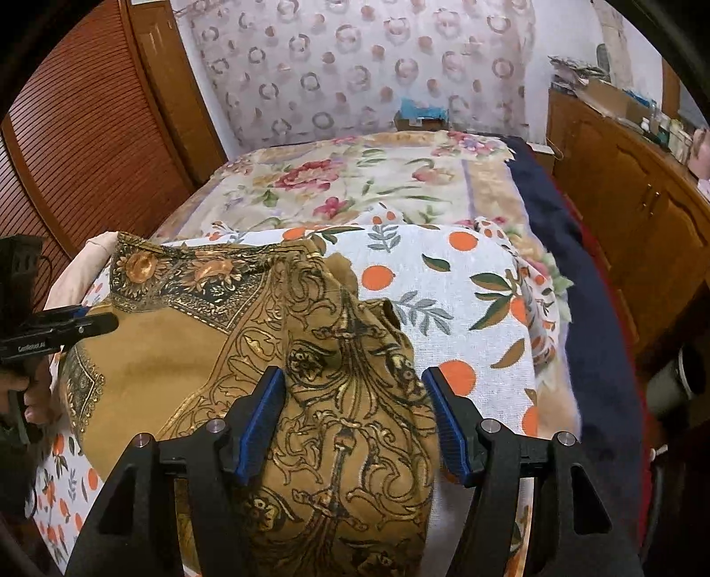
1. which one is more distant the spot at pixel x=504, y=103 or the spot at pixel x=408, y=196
spot at pixel x=504, y=103
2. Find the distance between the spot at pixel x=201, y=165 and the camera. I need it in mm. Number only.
1138
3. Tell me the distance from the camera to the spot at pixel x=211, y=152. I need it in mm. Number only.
1534
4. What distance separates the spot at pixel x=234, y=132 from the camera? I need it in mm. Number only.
1700
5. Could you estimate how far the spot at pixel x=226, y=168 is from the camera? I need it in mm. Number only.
1126
